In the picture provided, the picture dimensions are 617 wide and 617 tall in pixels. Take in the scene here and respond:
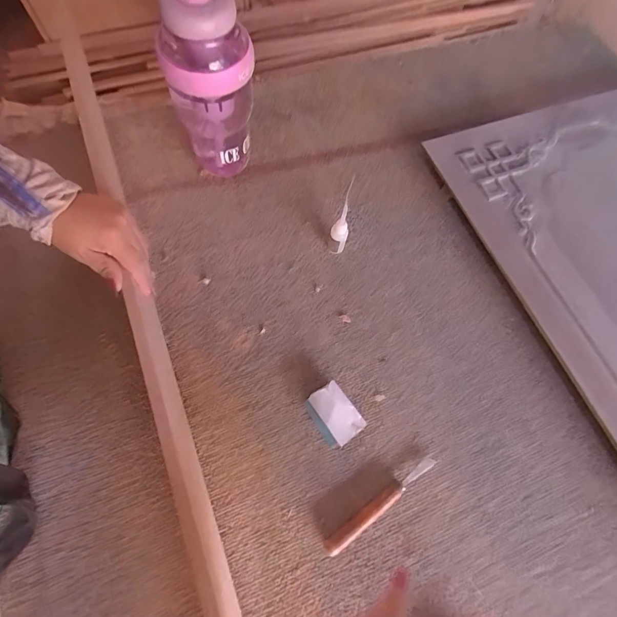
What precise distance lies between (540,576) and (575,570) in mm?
40

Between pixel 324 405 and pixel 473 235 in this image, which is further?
pixel 473 235

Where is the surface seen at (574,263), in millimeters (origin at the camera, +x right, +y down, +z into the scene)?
(391, -66, 542)

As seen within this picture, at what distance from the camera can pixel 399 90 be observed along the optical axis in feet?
2.023

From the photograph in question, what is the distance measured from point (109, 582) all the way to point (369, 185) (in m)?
0.598

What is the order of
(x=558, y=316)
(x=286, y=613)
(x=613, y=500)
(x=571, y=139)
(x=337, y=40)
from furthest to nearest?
1. (x=337, y=40)
2. (x=571, y=139)
3. (x=558, y=316)
4. (x=613, y=500)
5. (x=286, y=613)

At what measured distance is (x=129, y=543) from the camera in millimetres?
386

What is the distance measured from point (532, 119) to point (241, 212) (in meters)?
0.516

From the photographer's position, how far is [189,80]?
0.387 m

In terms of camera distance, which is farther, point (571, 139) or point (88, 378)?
point (571, 139)

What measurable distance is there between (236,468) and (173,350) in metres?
0.164

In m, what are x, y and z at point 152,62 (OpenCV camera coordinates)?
(-0.522, -0.825, 1.238)

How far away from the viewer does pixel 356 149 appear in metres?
0.581

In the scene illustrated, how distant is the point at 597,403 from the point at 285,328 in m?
0.408

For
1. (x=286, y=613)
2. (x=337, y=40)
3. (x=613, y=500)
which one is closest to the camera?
(x=286, y=613)

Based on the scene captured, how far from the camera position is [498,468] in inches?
17.39

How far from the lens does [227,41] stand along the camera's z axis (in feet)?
1.274

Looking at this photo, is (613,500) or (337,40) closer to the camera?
(613,500)

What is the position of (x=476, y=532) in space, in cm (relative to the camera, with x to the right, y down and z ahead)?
(18.9, 25.2, 41.5)

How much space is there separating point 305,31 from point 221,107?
1425 mm

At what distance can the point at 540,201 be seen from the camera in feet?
1.830

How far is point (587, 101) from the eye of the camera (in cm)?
63.6

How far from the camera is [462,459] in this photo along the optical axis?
0.443 m
